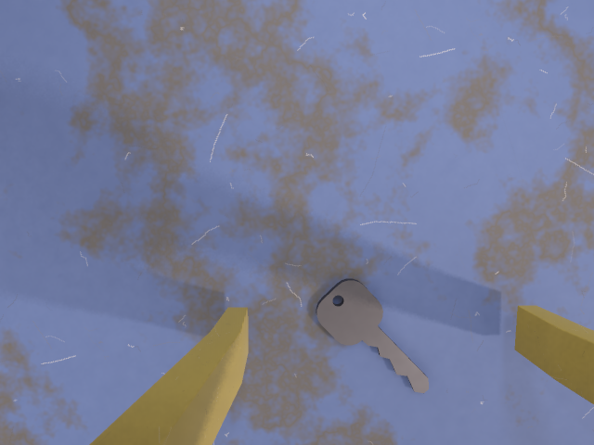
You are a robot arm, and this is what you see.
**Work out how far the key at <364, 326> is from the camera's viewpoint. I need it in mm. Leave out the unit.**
141

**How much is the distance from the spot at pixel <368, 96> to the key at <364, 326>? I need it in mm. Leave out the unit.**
80

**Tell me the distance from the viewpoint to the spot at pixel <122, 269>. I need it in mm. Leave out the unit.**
140

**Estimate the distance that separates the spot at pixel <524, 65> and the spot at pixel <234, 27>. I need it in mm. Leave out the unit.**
101

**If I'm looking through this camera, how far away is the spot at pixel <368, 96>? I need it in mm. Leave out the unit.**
137

